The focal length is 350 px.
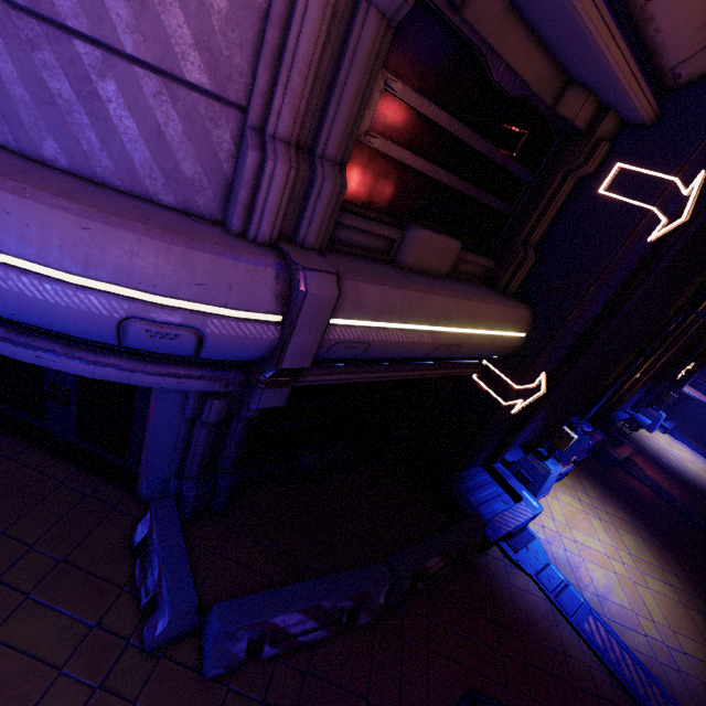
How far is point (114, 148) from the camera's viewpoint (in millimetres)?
3016

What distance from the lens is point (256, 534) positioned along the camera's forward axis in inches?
233

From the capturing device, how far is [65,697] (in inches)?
146

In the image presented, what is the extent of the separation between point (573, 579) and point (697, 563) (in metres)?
5.57

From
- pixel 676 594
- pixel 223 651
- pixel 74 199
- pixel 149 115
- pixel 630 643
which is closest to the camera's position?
pixel 74 199

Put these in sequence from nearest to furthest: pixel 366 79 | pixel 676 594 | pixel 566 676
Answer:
pixel 366 79 < pixel 566 676 < pixel 676 594

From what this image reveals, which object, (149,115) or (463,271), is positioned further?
(463,271)

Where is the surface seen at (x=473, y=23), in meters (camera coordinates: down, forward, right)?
(-3.48, 3.73, 1.28)

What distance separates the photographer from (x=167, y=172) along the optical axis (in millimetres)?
3178

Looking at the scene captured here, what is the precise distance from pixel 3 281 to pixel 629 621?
11.4 m

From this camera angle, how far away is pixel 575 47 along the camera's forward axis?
13.4ft

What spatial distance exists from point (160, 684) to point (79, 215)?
5.04 meters

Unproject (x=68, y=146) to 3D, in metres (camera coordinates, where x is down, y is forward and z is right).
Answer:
(-1.74, 2.97, -2.39)

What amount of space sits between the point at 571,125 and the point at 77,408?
27.8 feet

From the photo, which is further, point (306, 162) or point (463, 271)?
point (463, 271)

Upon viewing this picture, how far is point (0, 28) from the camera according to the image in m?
2.60

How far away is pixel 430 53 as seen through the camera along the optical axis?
12.6ft

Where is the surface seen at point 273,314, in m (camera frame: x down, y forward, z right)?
(-0.35, 3.28, -0.74)

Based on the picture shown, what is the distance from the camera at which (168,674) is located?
4.14 m

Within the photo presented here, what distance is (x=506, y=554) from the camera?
751 cm

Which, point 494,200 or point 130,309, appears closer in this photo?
point 130,309

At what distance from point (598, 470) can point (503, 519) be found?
691 cm

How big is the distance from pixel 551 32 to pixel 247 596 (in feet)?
24.6
